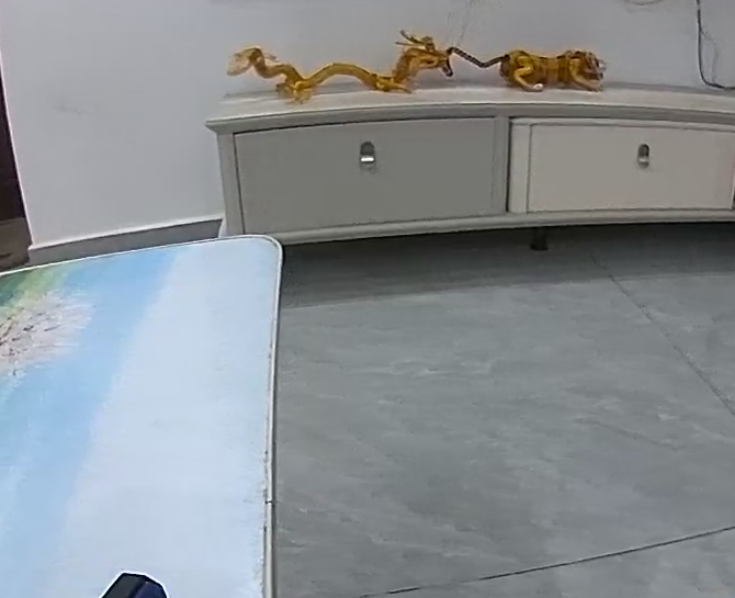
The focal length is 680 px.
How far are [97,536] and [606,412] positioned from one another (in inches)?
37.60

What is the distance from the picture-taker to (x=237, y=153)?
139.1 centimetres

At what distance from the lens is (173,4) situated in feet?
4.91

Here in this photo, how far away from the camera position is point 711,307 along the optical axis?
1383 mm

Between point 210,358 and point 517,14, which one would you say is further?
point 517,14

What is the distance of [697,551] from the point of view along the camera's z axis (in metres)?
0.77

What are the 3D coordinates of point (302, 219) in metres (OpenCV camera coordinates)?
(-0.143, -0.173, 1.469)

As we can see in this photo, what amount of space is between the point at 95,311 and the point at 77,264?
0.335 ft

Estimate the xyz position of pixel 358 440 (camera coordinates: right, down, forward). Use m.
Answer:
(-0.016, 0.219, 1.038)

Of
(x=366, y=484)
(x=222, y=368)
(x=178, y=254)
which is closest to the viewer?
(x=222, y=368)

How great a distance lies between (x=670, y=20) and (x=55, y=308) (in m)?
1.71

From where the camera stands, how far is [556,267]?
5.226ft

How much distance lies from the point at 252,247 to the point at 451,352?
784mm

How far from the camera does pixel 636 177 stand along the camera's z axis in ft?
4.88

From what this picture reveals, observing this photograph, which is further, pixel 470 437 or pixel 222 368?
pixel 470 437

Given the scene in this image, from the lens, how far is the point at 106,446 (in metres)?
0.32

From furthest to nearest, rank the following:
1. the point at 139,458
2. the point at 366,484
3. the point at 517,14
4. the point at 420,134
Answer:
the point at 517,14 > the point at 420,134 > the point at 366,484 > the point at 139,458

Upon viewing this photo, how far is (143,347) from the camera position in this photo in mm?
398

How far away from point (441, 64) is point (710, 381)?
92.5cm

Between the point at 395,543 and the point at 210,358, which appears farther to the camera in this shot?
the point at 395,543

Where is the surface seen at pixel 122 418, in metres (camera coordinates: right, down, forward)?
(-0.130, 0.059, 0.335)

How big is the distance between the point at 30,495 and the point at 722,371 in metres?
1.19

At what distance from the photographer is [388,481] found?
37.37 inches
